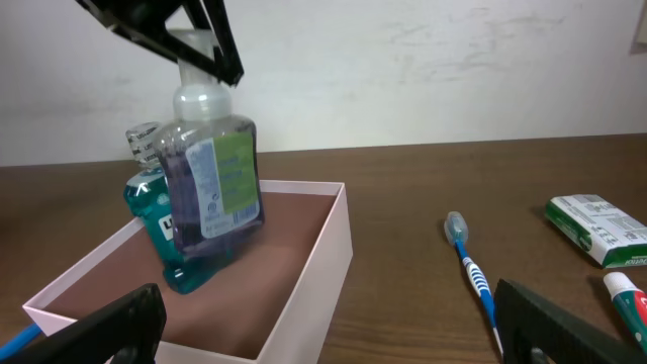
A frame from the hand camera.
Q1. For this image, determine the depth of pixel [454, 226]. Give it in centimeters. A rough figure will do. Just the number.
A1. 36

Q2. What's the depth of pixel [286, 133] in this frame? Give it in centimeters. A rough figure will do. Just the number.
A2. 65

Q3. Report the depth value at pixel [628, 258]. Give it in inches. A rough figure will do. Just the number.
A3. 11

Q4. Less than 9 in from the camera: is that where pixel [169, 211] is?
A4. No.

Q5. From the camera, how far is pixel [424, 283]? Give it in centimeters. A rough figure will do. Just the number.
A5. 32

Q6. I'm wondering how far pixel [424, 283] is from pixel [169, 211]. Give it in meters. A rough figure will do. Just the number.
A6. 0.25

